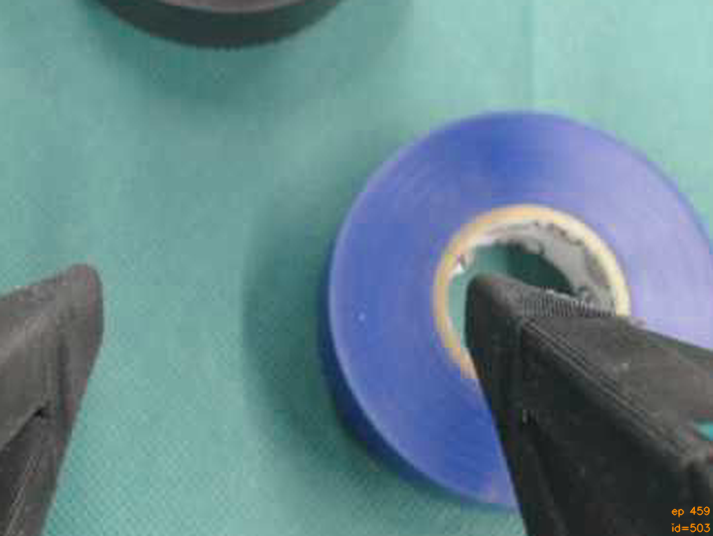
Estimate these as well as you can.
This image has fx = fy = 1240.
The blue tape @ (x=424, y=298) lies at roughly 22.4 cm from the camera.
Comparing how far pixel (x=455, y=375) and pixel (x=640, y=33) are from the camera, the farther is pixel (x=640, y=33).
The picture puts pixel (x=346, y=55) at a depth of 25.1 cm.
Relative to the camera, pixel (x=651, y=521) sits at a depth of 10.6 cm.
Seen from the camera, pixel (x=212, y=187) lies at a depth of 23.9 cm.
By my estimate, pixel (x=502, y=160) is 23.2 cm from the camera.
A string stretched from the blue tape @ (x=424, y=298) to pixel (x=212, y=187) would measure 4.8 cm.
